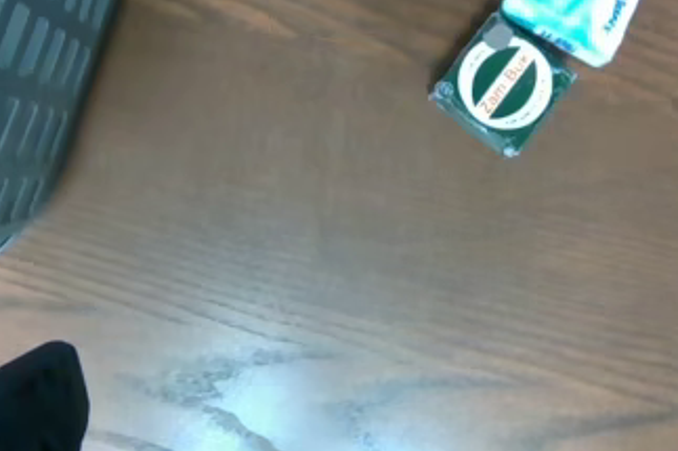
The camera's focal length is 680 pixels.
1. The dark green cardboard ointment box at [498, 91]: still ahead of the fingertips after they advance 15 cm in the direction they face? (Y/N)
Y
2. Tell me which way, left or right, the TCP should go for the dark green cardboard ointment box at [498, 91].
Right
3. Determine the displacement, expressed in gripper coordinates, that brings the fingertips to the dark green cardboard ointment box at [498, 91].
Right: 5.3 cm / down: 7.6 cm / forward: 30.2 cm
